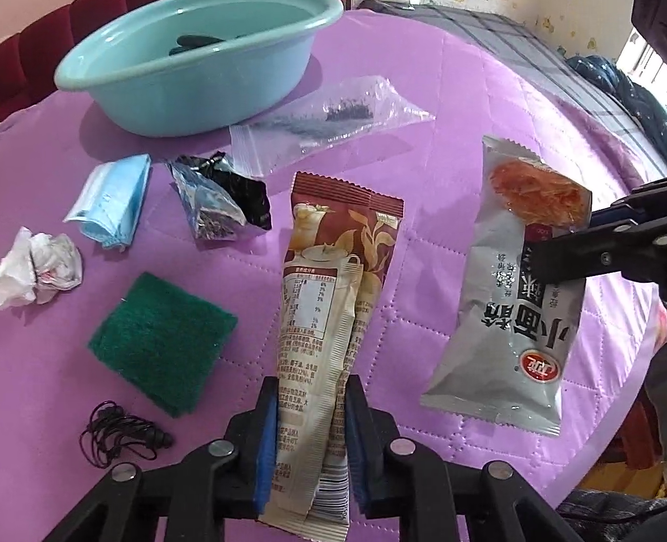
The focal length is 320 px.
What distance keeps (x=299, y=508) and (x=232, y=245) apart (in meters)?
0.16

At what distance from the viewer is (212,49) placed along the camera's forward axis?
15.3cm

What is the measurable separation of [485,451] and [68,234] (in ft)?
1.08

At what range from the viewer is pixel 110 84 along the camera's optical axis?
5.76 inches

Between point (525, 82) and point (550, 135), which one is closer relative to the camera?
point (550, 135)

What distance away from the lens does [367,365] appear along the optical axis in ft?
0.56

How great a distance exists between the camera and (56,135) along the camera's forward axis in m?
0.25

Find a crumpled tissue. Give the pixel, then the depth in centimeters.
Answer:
(33, 271), 13.8 centimeters

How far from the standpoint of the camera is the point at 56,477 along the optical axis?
11.2 centimetres

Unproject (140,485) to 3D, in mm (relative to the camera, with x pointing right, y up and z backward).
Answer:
(-46, -50, -54)

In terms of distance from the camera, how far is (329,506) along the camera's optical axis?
95 millimetres

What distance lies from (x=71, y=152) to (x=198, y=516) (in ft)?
1.16

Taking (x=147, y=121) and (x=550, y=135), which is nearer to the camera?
(x=147, y=121)

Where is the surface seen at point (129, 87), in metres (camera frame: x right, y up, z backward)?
(-0.131, 0.128, -0.160)

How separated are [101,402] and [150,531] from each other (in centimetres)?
13.3

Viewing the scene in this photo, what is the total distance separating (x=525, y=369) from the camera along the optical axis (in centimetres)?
11.3

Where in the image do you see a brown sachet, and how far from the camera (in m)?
[341,276], 0.126 m

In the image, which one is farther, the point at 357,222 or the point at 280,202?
the point at 280,202

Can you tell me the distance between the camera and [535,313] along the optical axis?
12.1 centimetres

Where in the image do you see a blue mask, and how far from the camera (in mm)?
[112, 202], 166 mm
